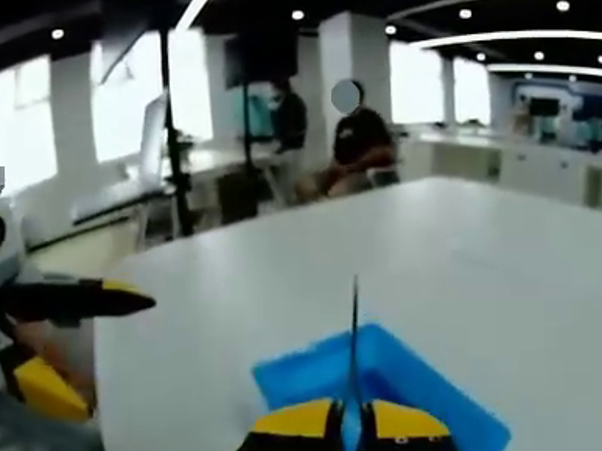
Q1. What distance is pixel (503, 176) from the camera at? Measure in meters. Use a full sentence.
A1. The distance between the lens and pixel (503, 176) is 2.367 meters.

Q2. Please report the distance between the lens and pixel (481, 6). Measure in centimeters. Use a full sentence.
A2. The camera sees pixel (481, 6) at a depth of 306.4 centimeters.

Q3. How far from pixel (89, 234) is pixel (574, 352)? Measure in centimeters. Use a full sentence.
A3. The distance of pixel (574, 352) from pixel (89, 234) is about 454.6 centimeters.

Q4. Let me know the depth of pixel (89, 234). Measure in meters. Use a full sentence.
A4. The range from the camera to pixel (89, 234) is 3.620 meters.

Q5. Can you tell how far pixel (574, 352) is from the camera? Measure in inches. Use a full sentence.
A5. Pixel (574, 352) is at a depth of 9.8 inches.

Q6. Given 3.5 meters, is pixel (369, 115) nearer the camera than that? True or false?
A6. True.

